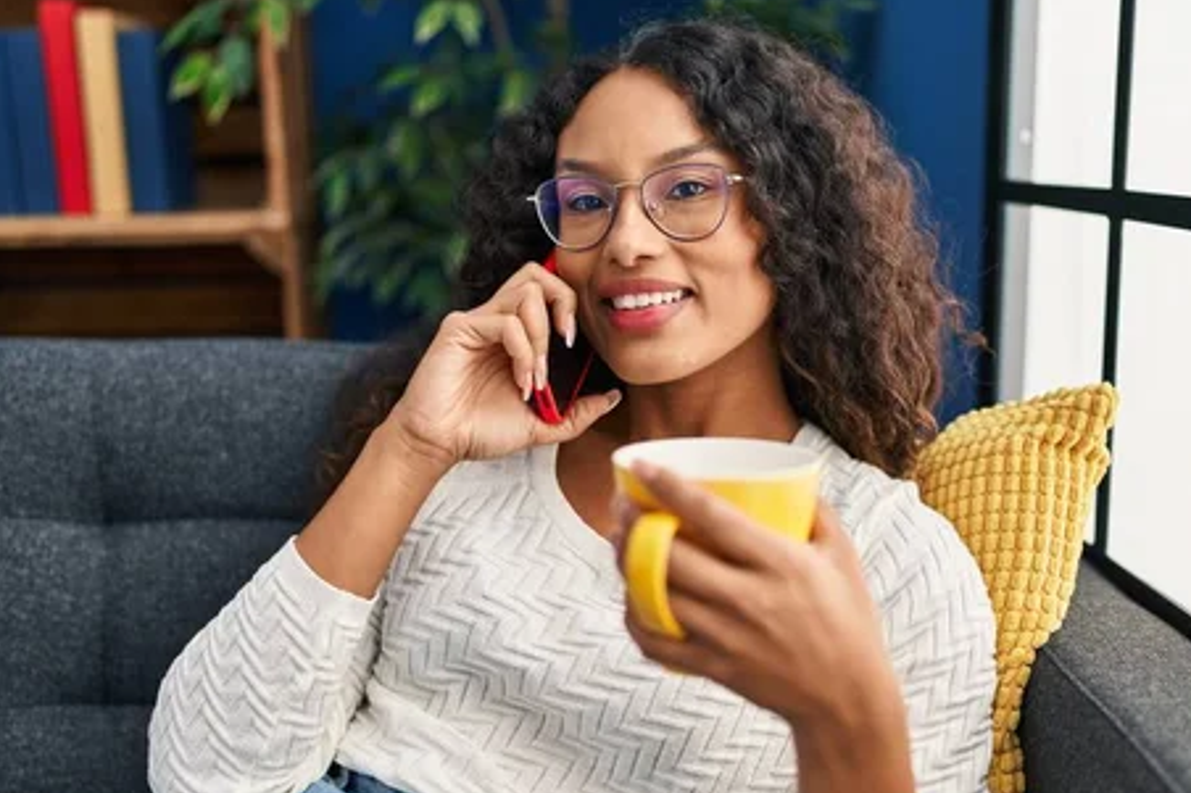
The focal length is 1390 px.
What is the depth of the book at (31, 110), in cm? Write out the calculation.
Endpoints: (20, 27), (42, 214)
True span ~ 30.7 cm
Span in pixels = sqrt((42 - 20)**2 + (214 - 27)**2) = 188 px
Distance from the camera = focal length * true span / span in pixels = 1390 * 30.7 / 188 = 227.0 cm
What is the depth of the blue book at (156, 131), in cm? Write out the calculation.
Endpoints: (149, 27), (166, 211)
True span ~ 30.6 cm
Span in pixels = sqrt((166 - 149)**2 + (211 - 27)**2) = 185 px
Distance from the camera = focal length * true span / span in pixels = 1390 * 30.6 / 185 = 229.9 cm
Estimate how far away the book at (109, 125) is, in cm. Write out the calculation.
Endpoints: (105, 8), (105, 218)
True span ~ 34.2 cm
Span in pixels = 218 - 8 = 210 px
Distance from the camera = focal length * true span / span in pixels = 1390 * 34.2 / 210 = 226.4 cm
